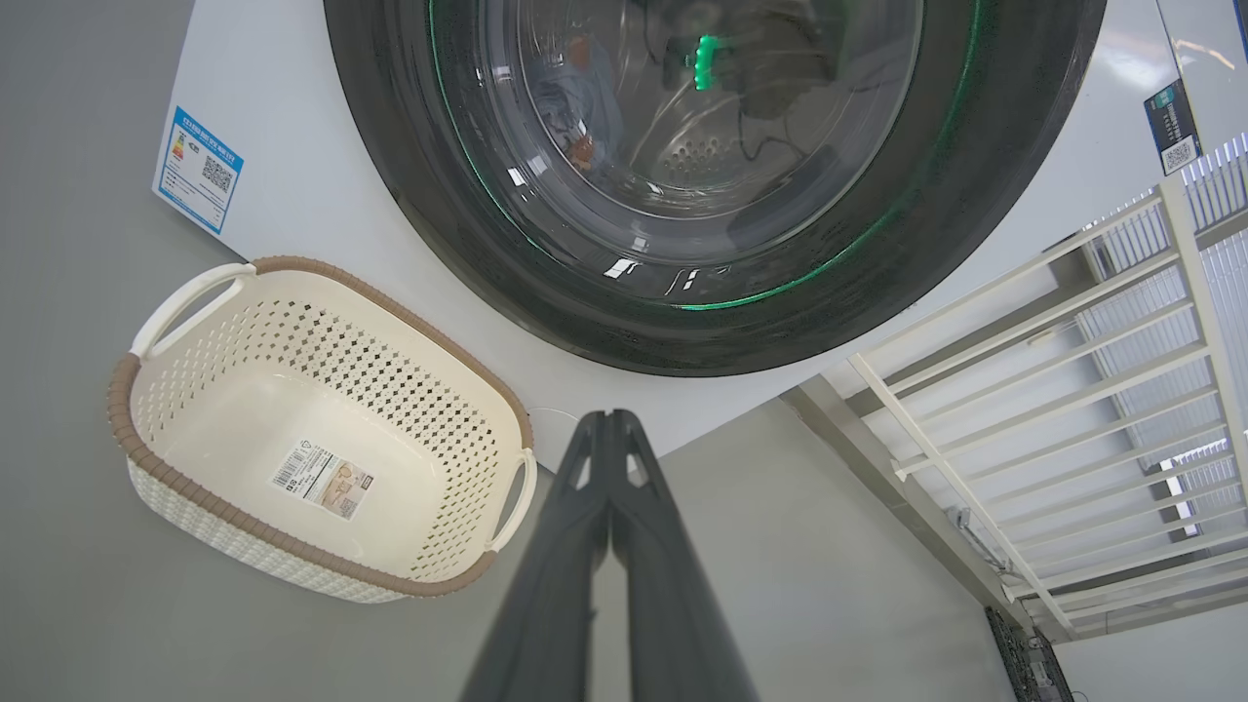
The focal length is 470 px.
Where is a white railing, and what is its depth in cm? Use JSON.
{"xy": [1108, 386], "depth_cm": 126.0}
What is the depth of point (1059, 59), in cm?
24.5
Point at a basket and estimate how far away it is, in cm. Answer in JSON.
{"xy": [390, 312], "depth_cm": 43.9}
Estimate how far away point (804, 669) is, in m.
0.807
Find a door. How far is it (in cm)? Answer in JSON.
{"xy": [877, 245], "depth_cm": 33.1}
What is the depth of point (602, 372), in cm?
49.1
